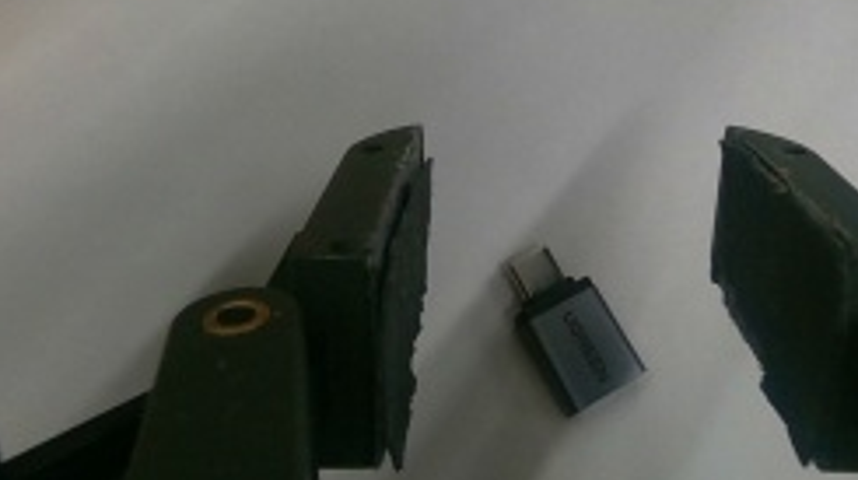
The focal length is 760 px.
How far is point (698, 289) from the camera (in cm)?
14.1
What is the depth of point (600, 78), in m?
0.159
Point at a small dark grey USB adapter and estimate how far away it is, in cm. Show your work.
Position in the image: (583, 352)
Edge pixels: (524, 252), (606, 394)
Span in pixels = √((606 - 524)² + (394 - 252)²) = 164 px
Real span ≈ 2.8 cm
Depth = focal length × real span / span in pixels = 760 × 2.8 / 164 = 13.0 cm
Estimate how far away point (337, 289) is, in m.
0.071
